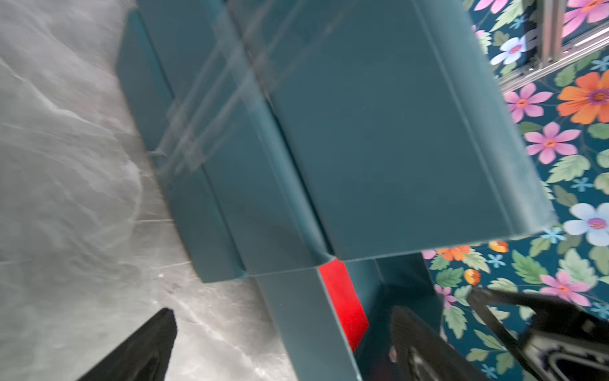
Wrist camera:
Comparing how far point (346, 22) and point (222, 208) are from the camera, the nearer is point (346, 22).
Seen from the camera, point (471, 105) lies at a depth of 2.6 inches.
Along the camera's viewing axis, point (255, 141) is 4.5 inches out.
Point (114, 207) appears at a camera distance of 6.7 inches.
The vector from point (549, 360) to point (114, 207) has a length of 12.7 inches.
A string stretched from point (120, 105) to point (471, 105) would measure 10.3 inches.
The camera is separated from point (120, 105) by 7.8 inches.
